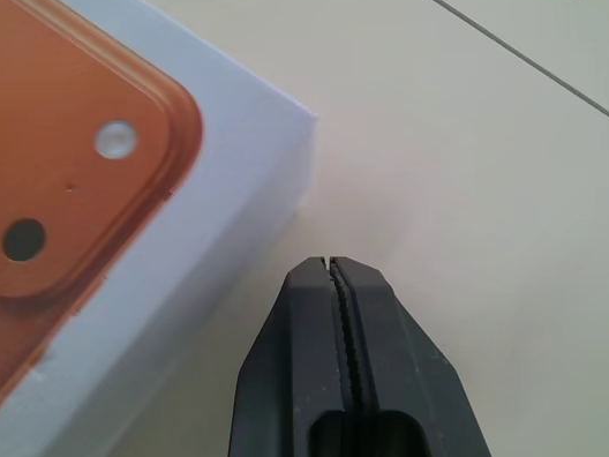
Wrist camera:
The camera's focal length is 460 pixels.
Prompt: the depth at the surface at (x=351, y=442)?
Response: 60 mm.

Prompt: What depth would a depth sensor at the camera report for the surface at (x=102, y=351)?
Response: 68 mm.

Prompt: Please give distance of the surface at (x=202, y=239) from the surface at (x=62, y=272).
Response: 23 mm.

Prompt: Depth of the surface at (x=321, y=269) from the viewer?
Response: 86 mm.

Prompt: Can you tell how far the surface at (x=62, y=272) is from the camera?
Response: 73 mm.

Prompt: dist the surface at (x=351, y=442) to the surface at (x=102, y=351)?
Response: 40 mm.

